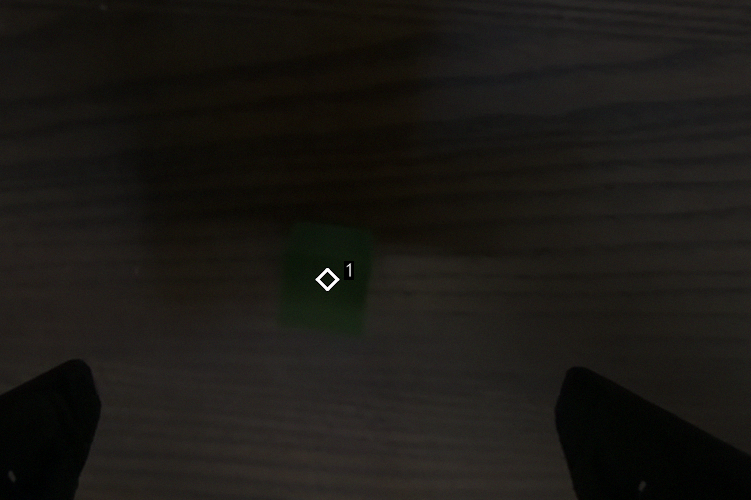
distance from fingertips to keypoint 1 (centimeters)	4.5
